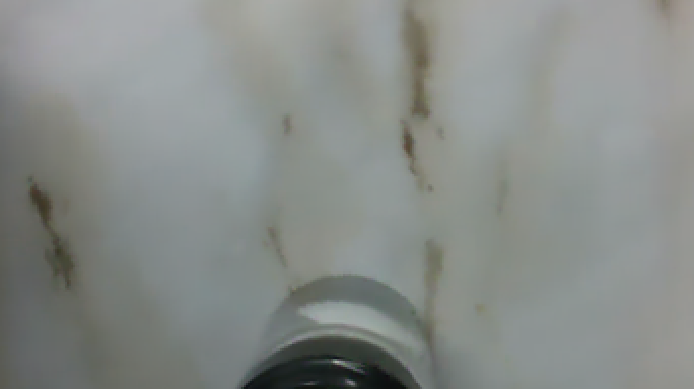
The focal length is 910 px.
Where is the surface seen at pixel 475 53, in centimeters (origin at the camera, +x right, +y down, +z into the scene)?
(4.8, -5.3, 34.2)

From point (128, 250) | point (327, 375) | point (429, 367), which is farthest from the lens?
point (128, 250)

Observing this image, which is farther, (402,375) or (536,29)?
(536,29)

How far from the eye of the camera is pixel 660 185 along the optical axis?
0.345 m

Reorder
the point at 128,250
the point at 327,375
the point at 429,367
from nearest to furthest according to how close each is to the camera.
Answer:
the point at 327,375 < the point at 429,367 < the point at 128,250

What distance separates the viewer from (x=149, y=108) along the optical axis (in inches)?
13.77

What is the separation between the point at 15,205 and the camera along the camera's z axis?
0.357 metres

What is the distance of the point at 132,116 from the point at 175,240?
5.0 cm

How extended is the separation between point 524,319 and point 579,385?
0.034m

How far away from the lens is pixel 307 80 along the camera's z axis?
346mm

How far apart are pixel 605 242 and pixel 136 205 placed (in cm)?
18.0

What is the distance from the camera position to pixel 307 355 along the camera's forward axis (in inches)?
10.23

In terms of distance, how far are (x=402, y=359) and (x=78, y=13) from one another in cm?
18.0

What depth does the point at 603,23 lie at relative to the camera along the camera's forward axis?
0.339m

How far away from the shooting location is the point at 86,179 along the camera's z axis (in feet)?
1.162

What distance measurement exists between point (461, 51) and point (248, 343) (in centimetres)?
14.0

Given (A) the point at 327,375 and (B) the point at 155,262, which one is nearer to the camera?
(A) the point at 327,375

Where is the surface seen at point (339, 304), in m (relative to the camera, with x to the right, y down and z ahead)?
(-0.002, 0.038, 0.318)

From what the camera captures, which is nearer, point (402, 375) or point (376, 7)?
point (402, 375)

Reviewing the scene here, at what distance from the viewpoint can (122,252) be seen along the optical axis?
357mm

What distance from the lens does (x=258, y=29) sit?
34.5 centimetres

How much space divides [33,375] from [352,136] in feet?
0.521

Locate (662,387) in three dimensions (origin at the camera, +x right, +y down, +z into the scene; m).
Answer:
(0.121, 0.074, 0.354)
